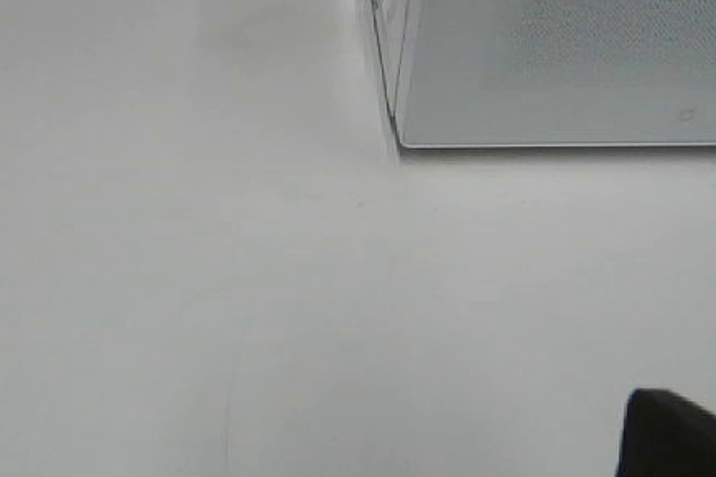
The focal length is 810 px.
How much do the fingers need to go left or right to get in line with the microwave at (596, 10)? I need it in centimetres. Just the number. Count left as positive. -18.1
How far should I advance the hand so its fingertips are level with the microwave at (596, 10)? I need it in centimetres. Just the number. 36.9
